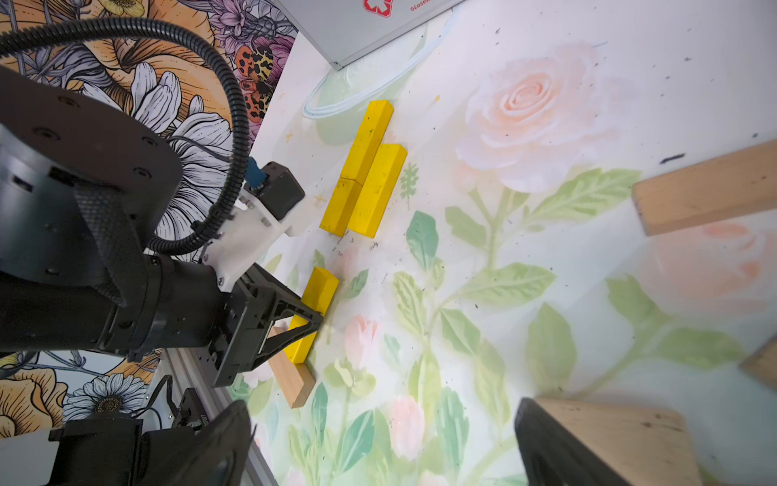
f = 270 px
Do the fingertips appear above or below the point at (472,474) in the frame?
The fingertips appear above the point at (472,474) in the frame.

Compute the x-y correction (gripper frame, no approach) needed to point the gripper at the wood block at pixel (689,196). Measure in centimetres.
The in-plane displacement from the gripper axis to the wood block at pixel (689,196) amounts to 15.1 cm right and 5.2 cm up.

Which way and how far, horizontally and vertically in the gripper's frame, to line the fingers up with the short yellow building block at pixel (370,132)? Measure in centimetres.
It's 1.4 cm left and 6.5 cm up in the gripper's frame.

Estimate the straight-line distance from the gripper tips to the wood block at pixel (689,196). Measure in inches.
Close to 6.9 in.

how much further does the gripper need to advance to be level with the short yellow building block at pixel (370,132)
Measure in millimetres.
263 mm more.

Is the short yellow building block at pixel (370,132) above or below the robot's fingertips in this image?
The short yellow building block at pixel (370,132) appears above the robot's fingertips in the image.

